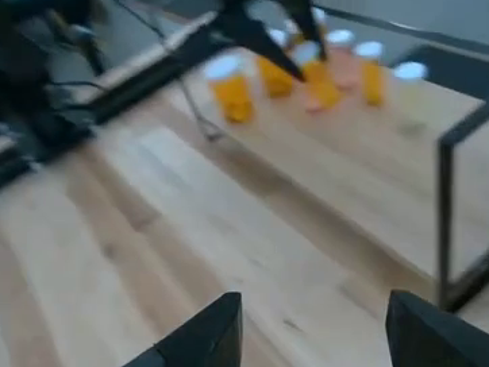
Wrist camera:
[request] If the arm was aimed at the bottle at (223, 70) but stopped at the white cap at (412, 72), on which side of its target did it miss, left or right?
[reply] right
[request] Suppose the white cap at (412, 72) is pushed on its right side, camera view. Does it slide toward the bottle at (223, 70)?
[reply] yes
